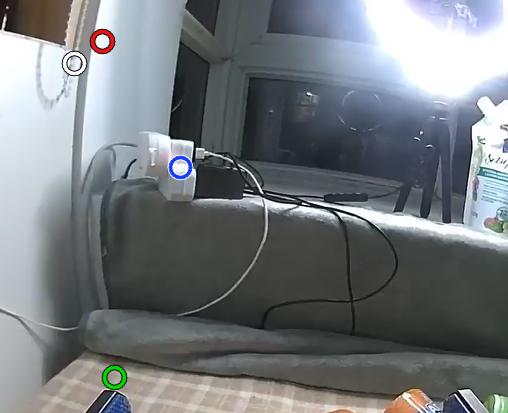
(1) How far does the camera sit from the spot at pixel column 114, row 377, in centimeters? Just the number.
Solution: 37.9
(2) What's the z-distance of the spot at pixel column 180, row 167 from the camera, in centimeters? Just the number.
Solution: 43.6
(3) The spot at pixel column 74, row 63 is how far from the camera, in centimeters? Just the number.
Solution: 43.5
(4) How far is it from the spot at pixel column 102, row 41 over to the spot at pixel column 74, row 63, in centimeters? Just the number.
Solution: 6.3
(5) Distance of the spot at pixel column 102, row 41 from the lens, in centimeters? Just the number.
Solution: 47.3
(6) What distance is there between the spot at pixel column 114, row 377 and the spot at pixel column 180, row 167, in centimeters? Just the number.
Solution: 25.8
